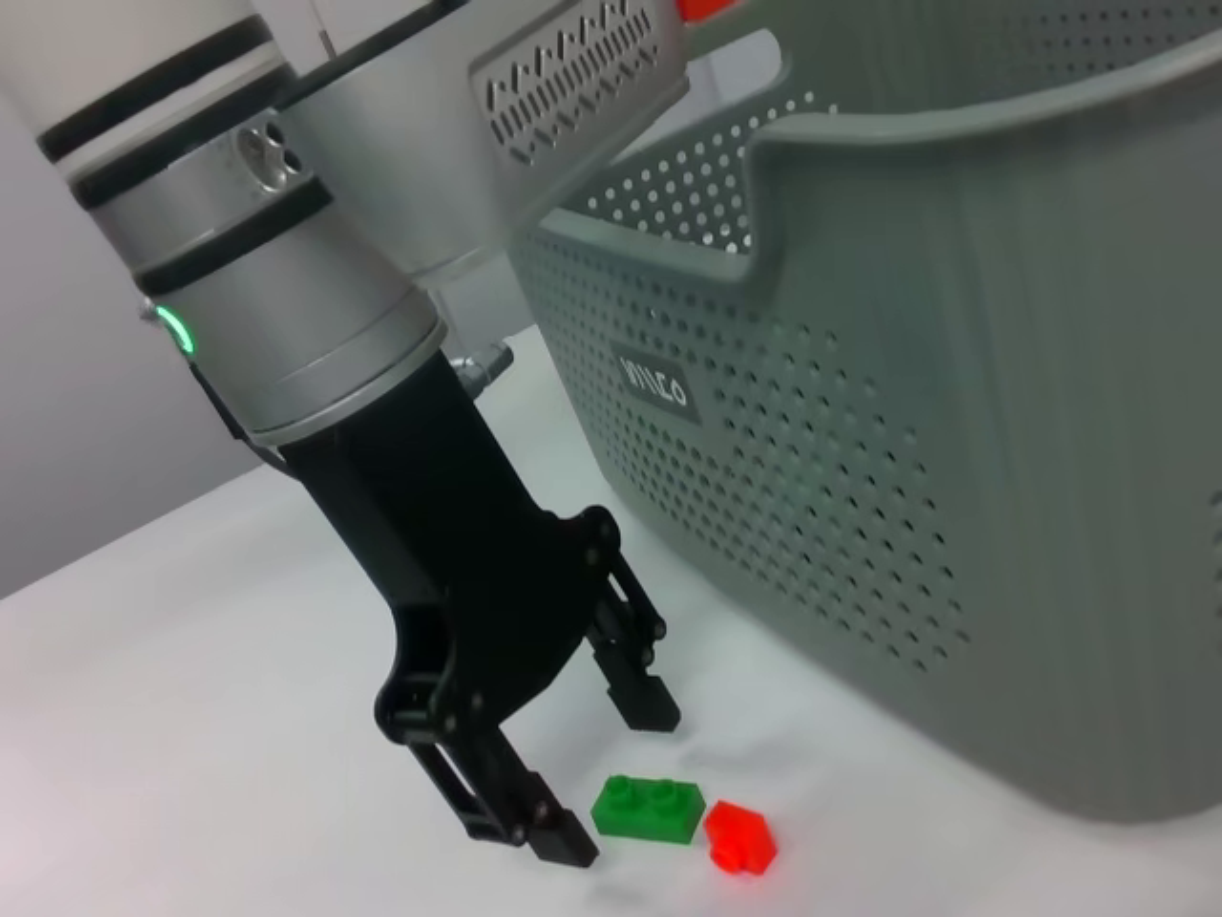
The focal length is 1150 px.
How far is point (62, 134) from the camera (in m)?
0.225
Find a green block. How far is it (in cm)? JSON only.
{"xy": [648, 809], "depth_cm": 35.1}
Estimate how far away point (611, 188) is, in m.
0.532
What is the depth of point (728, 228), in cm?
56.5
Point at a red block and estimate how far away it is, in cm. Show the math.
Pixel: (743, 837)
Edge pixels: (707, 838), (774, 838)
Span in pixels = 774 − 707 = 67 px
Physical span ≈ 1.9 cm
Distance = focal length × physical span / span in pixels = 1150 × 1.9 / 67 = 32.6 cm
